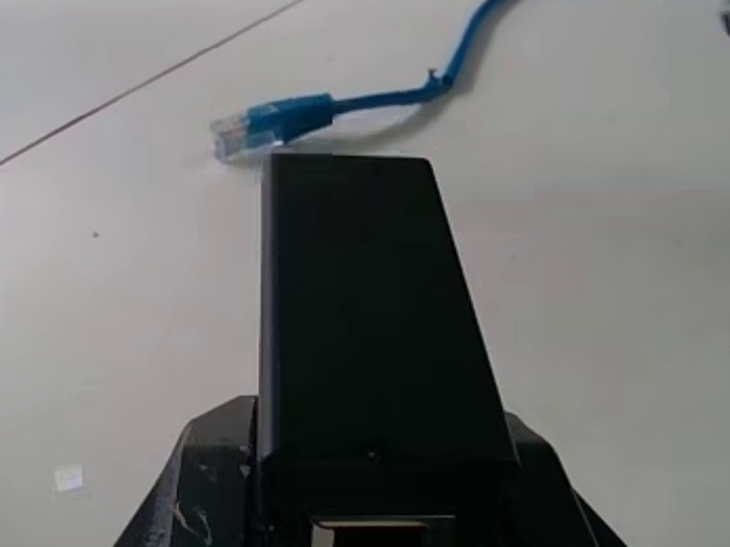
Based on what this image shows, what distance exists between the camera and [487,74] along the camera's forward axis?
13.04 inches

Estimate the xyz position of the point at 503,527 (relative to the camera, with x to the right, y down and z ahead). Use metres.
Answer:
(0.012, 0.021, 0.069)

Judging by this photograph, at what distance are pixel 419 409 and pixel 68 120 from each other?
24.2 cm

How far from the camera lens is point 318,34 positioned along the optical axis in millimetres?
362

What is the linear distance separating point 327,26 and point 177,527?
334 mm

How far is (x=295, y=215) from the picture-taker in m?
0.087

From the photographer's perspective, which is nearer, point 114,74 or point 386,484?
point 386,484

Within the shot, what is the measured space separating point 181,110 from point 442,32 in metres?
0.133

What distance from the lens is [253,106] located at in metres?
0.274

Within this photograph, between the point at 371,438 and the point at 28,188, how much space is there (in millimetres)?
202

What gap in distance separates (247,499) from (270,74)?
272 mm

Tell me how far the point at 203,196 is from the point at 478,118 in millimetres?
108

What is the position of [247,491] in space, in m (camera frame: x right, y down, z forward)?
(-0.010, 0.019, 0.070)

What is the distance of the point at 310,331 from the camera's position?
74 mm

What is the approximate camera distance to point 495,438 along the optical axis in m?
0.067

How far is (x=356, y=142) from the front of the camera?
278 millimetres

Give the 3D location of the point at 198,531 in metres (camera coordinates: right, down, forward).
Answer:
(-0.013, 0.021, 0.065)

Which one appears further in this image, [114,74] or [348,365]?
[114,74]

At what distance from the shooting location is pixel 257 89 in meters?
0.308

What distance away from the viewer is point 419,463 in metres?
0.065
